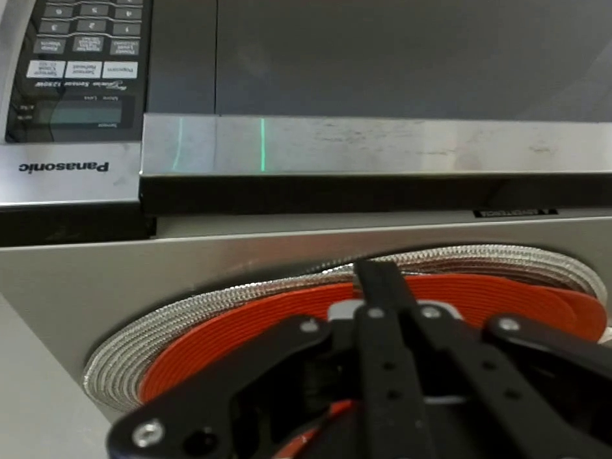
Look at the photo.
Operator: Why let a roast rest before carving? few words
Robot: So it keeps its juices
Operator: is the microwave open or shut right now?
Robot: The microwave is shut.
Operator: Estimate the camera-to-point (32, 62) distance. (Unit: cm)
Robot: 26.6 cm
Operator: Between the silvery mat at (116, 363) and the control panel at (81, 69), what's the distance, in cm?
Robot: 20.7 cm
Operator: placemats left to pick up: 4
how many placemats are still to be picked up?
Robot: There are 4 placemats left to pick up.
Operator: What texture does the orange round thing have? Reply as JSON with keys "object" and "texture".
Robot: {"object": "orange round mat", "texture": "concentric ridged rings"}
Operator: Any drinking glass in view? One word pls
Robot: No
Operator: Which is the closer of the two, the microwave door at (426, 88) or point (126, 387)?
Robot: the microwave door at (426, 88)
